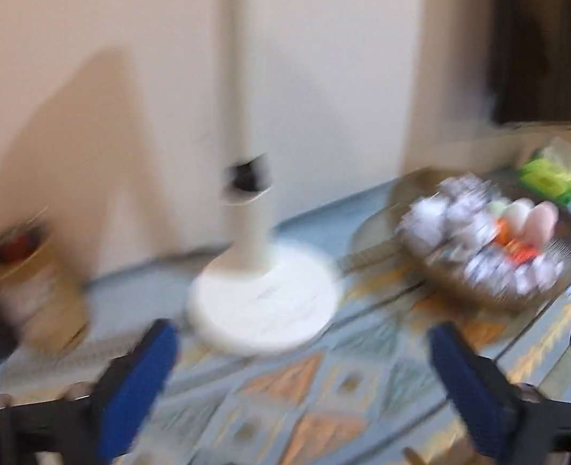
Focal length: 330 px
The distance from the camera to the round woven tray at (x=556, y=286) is 10.4 inches.
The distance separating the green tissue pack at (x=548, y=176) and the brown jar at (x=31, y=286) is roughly 33.1 inches.
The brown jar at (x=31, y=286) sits 9.2 inches from the camera.
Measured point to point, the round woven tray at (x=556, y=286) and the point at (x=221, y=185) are 15.7 inches apart.
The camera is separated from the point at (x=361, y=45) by 13.7 inches.
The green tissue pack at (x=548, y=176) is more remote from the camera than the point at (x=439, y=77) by 3.5 inches.
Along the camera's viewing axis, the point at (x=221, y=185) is 14.7 inches out.
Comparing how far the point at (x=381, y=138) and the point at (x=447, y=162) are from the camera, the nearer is the point at (x=381, y=138).
